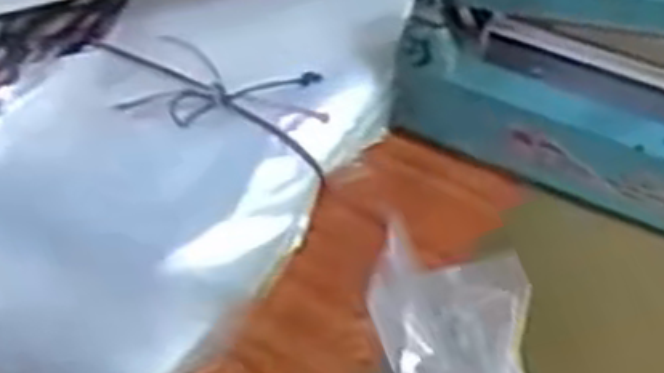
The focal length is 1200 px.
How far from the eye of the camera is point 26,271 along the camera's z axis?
732mm

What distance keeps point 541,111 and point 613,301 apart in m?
0.337

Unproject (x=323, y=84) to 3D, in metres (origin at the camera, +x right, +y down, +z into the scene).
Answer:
(-0.005, -0.065, 0.774)

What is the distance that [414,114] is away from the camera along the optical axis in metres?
0.794

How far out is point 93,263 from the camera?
0.717m

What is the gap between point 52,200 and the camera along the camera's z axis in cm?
74.6

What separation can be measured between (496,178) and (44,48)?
12.23 inches

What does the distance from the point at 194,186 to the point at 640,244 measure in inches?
15.57

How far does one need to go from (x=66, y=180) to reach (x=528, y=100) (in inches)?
11.05

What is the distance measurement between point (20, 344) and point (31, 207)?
0.266 feet

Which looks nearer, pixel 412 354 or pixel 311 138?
pixel 412 354

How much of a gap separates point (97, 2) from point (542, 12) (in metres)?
0.314

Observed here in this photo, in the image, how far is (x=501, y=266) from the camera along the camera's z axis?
49.4 cm

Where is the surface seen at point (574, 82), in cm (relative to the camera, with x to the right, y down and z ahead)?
(14.4, -6.3, 70.8)

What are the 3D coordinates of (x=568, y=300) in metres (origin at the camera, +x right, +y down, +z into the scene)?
(0.204, 0.098, 1.025)

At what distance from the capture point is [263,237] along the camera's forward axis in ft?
2.369

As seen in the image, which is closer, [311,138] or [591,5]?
[591,5]

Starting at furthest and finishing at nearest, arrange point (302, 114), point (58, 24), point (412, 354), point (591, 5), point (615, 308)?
point (615, 308) > point (58, 24) > point (302, 114) > point (591, 5) > point (412, 354)

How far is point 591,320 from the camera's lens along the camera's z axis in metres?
1.033

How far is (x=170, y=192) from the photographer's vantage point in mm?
733

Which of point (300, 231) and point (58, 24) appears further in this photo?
point (58, 24)

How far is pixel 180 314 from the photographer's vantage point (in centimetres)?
69.2

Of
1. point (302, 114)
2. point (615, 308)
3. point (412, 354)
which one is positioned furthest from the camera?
point (615, 308)
